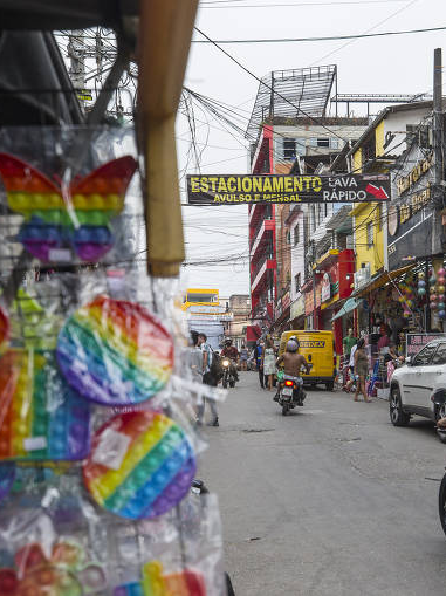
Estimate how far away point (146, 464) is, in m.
1.997
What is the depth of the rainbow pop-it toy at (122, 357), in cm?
196.4
